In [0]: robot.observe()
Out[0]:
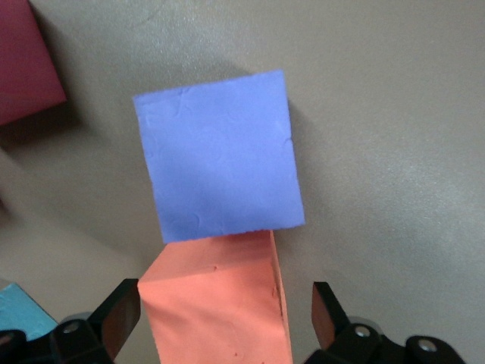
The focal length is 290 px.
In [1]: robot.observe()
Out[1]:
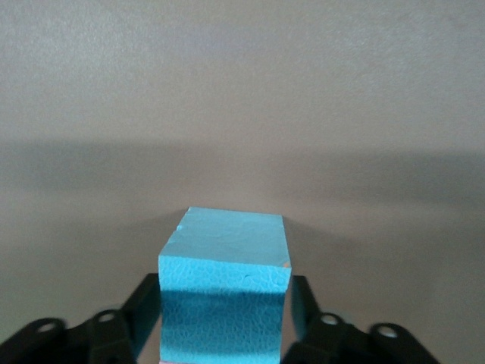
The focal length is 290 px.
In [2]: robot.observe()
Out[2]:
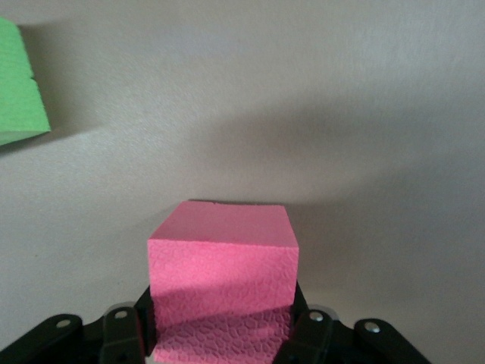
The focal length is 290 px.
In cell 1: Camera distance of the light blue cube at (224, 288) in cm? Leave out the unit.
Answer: 12.4
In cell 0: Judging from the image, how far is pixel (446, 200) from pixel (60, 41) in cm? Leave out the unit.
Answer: 24.1
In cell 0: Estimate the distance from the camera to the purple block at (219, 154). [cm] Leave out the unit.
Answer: 11.3
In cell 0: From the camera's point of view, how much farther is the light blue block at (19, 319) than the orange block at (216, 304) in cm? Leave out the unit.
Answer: 7.5
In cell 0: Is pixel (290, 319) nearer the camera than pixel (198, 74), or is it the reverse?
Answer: pixel (198, 74)
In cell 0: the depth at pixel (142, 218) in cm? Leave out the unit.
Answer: 18.6
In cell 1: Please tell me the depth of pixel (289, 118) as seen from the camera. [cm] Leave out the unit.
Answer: 16.6
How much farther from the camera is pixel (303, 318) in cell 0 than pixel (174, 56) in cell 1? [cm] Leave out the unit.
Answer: 3.5
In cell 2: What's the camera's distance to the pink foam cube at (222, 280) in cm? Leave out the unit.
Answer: 11.8
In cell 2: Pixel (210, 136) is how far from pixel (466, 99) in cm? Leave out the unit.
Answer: 14.9
